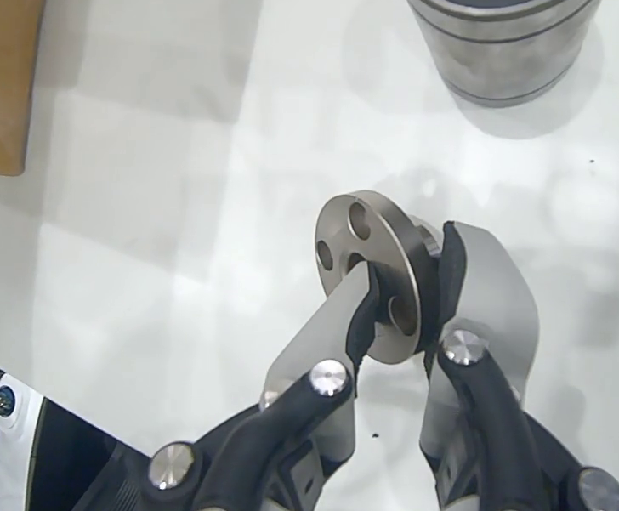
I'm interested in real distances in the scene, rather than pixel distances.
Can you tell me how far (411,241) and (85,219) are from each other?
192 mm

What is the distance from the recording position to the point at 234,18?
18.4cm

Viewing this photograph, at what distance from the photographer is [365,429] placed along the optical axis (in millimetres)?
171

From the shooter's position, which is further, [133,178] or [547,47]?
[133,178]

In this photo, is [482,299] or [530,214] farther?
[530,214]

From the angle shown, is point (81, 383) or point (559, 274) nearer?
point (559, 274)

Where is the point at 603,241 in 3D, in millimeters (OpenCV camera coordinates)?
(100, -5, 123)

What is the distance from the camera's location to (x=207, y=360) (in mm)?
208

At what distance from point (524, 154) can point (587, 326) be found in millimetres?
65

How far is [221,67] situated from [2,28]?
0.394 ft

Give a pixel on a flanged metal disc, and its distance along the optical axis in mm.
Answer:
(403, 252), 114 mm

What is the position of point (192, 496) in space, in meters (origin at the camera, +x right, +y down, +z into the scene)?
(-0.020, 0.042, 0.072)

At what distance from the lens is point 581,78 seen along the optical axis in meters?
0.122

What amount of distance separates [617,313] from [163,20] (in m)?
0.232

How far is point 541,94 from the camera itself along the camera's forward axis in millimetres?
127

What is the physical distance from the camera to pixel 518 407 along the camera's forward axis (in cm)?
7.2

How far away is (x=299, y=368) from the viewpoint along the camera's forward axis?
9.4 cm

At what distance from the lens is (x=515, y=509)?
56 millimetres
